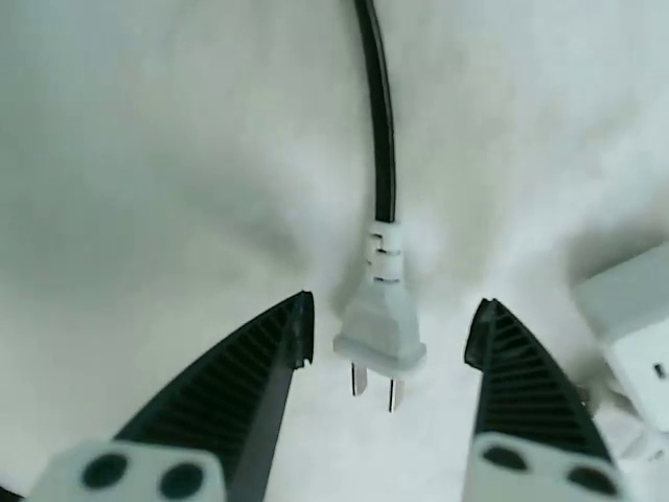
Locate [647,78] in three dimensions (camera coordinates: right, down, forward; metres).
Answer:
(0.061, -0.035, 0.096)

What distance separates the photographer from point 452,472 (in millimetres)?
167

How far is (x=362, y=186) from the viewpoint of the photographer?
111 millimetres

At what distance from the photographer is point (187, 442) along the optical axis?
81 mm

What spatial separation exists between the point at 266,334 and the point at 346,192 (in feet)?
0.124

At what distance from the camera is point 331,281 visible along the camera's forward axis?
0.125 meters

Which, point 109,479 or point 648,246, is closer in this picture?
point 109,479

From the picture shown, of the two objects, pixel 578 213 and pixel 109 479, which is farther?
pixel 578 213

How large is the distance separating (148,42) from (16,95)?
34 mm

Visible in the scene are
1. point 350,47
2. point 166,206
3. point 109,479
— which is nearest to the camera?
point 109,479

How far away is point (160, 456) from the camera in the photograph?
0.238ft

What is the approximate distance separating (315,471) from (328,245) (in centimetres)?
9.5

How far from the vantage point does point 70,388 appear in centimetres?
15.1

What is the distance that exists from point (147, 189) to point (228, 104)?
3.0 cm

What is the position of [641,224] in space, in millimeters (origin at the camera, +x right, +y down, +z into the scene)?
(71, -6, 113)

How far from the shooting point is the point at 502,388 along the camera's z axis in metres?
0.093

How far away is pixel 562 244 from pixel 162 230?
0.100 metres

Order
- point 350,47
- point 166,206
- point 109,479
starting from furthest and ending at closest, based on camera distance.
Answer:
1. point 166,206
2. point 350,47
3. point 109,479

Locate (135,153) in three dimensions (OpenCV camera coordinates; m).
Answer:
(-0.048, -0.023, 0.109)

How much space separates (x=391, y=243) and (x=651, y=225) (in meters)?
0.062

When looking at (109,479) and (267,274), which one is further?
(267,274)

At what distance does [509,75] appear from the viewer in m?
0.096

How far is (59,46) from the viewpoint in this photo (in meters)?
0.097
